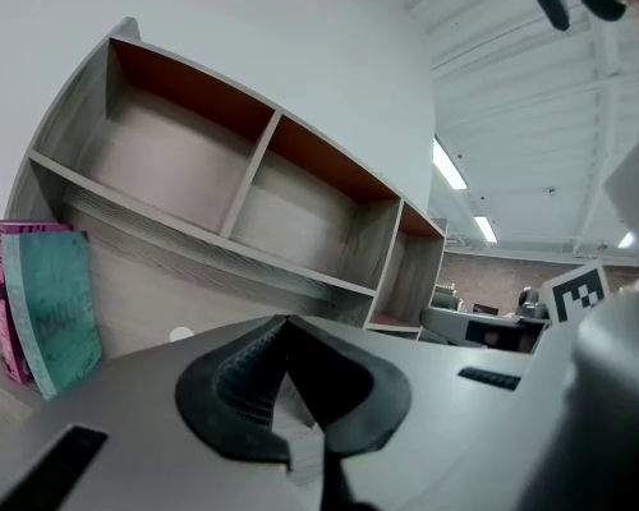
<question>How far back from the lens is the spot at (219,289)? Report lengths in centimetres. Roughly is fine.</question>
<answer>It's roughly 35 cm from the lens.</answer>
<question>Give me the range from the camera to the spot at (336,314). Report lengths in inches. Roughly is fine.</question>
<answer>Approximately 18 in.</answer>
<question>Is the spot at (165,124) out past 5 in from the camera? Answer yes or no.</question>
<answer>yes</answer>
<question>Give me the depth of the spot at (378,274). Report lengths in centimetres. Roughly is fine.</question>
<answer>I'd estimate 40 cm.</answer>
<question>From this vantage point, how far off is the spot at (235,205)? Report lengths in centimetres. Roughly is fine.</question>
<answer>Its depth is about 22 cm.</answer>
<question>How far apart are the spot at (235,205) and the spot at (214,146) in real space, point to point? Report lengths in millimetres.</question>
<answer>approx 185 mm</answer>
